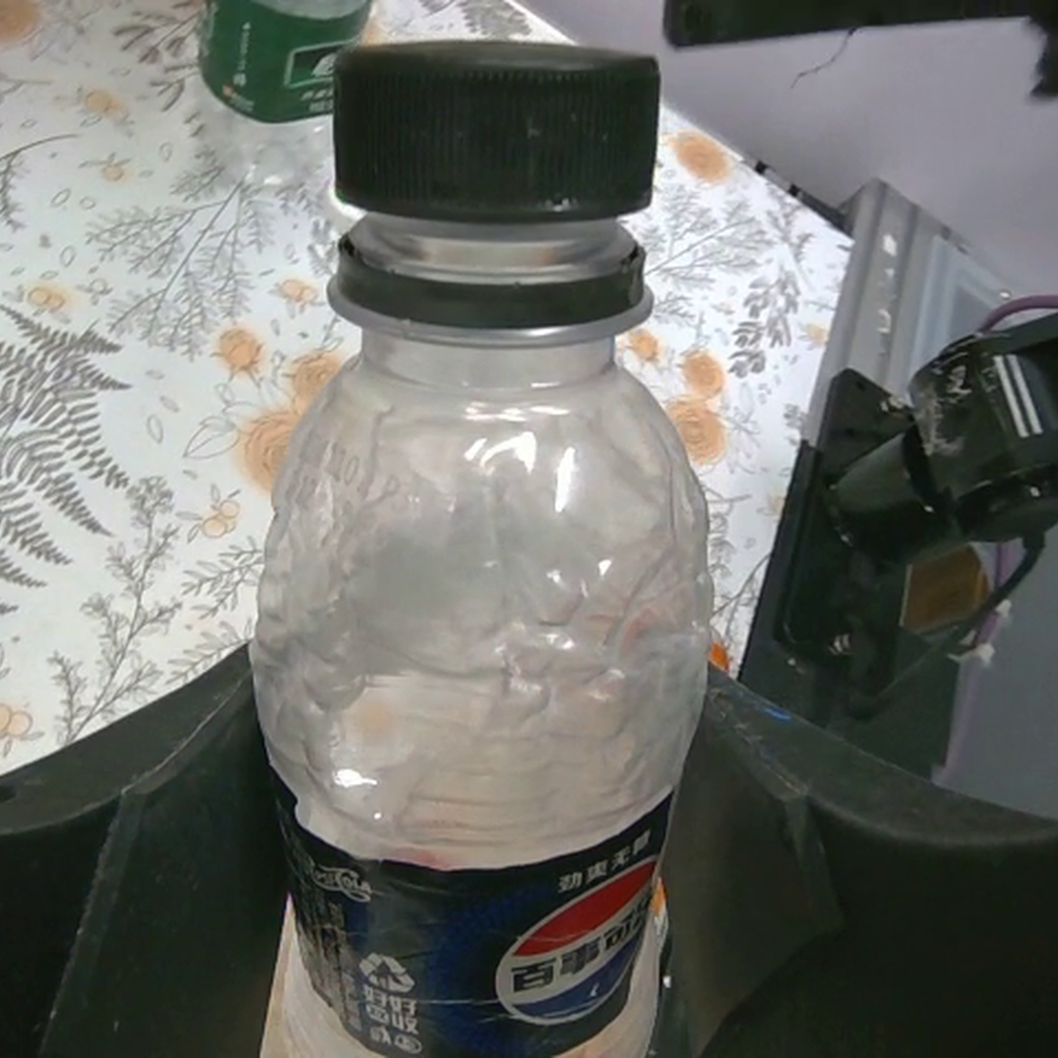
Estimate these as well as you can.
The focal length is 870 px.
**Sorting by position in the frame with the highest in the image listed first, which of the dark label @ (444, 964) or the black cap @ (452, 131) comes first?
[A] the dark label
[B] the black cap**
B

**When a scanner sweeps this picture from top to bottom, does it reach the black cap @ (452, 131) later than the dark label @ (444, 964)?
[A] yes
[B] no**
B

